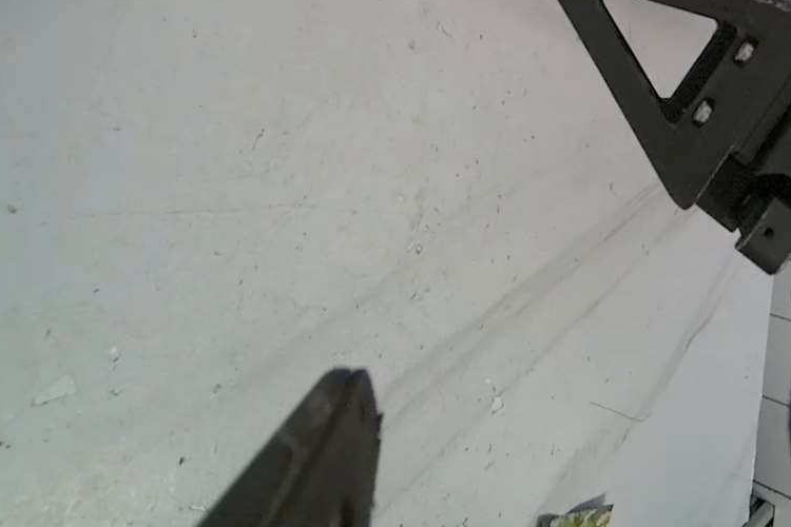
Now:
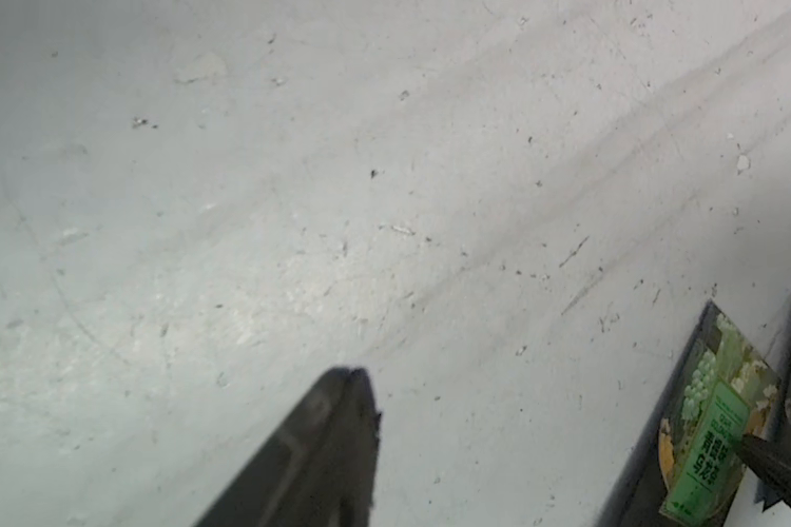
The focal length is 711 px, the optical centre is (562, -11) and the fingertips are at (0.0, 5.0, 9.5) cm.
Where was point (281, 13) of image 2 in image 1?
[128, 334]
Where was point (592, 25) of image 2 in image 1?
[379, 305]
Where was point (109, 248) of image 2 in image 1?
out of view
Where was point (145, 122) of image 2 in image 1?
[0, 444]
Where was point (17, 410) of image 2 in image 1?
out of view
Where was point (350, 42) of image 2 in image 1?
[180, 350]
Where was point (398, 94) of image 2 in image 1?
[212, 387]
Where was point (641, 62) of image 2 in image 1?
[417, 329]
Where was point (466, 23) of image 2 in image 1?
[277, 320]
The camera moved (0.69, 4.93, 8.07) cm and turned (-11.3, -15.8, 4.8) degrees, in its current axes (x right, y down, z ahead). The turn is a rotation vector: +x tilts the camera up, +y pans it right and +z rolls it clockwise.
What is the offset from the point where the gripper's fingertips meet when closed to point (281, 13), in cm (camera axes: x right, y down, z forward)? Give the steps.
Same point in image 1: (128, 334)
Lens distortion: small, but non-square pixels can throw off triangulation
Depth by eye ≈ 15.6 cm
Right of the camera = (x − centre x) × depth / focal length = (281 − 562) × 15.6 / 711 = -6.2 cm
Down from the camera = (y − centre y) × depth / focal length = (13 − (-11)) × 15.6 / 711 = 0.5 cm
From the fingertips = (right, down, depth) − fingertips = (-6.2, 0.5, 15.6) − (0.0, 5.0, 9.5) = (-6.2, -4.5, 6.1) cm
Between the fingers? no
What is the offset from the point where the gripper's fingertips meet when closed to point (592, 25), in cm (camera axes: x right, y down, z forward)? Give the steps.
Same point in image 1: (379, 305)
Lens distortion: small, but non-square pixels can throw off triangulation
Depth by eye ≈ 22.0 cm
Right of the camera = (x − centre x) × depth / focal length = (592 − 562) × 22.0 / 711 = 0.9 cm
Down from the camera = (y − centre y) × depth / focal length = (25 − (-11)) × 22.0 / 711 = 1.1 cm
From the fingertips = (right, down, depth) − fingertips = (0.9, 1.1, 22.0) − (0.0, 5.0, 9.5) = (0.9, -3.9, 12.5) cm
Between the fingers? no
